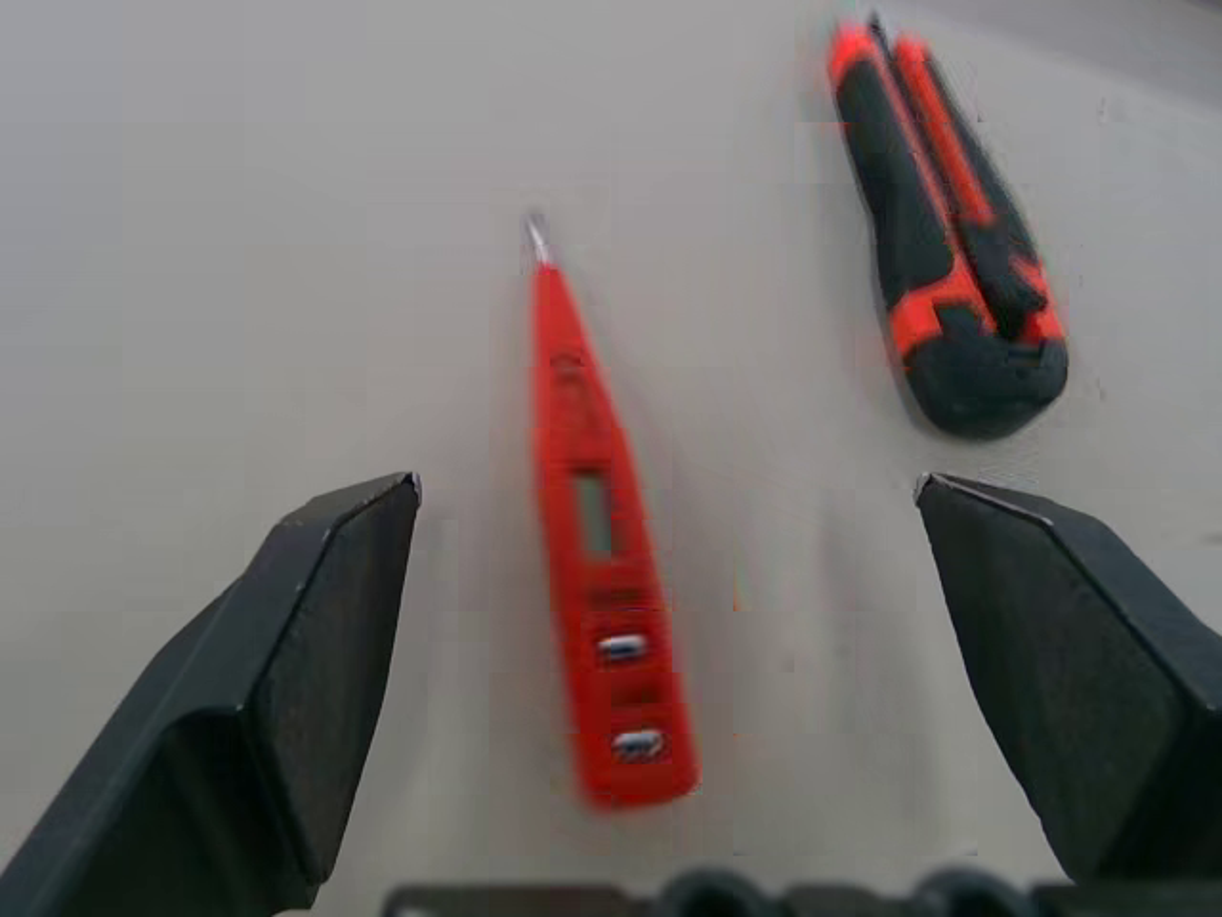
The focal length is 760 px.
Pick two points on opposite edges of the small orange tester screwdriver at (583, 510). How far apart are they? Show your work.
Actual size ≈ 1.7 cm
Edge pixels: (542, 519), (639, 499)
Apparent size = sqrt((639 - 542)^2 + (519 - 499)^2) = 99 px
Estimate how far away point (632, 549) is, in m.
0.13
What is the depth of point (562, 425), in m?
0.14
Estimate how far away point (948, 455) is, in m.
0.17
